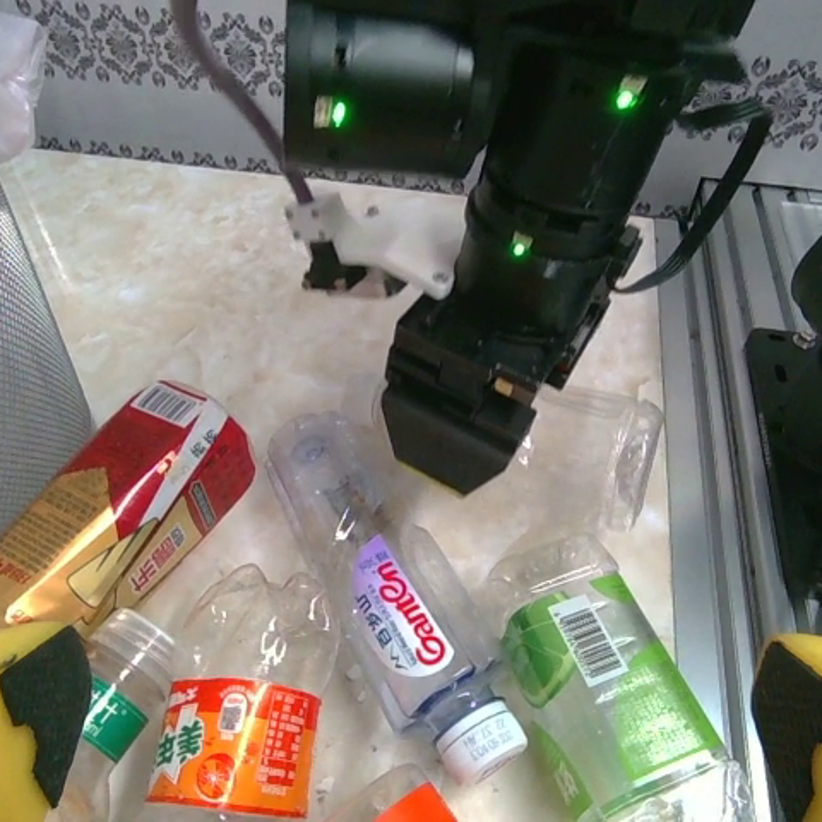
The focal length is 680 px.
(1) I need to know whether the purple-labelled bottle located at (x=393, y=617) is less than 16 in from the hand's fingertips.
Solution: Yes
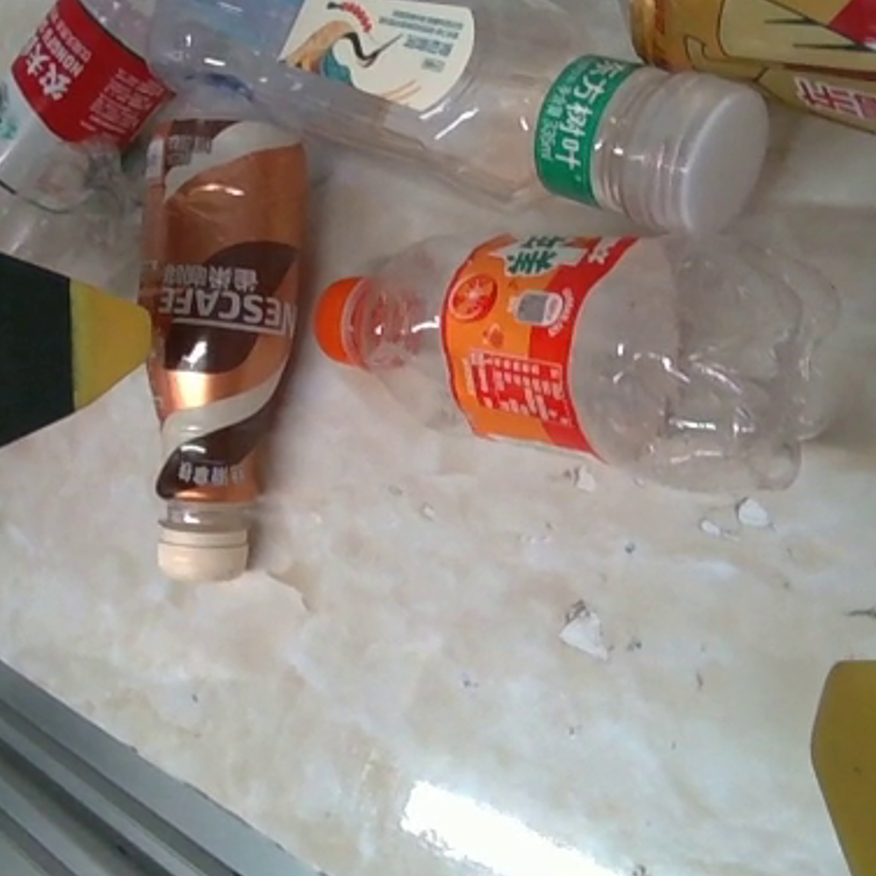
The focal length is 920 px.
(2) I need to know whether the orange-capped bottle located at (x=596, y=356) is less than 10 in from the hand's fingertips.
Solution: Yes
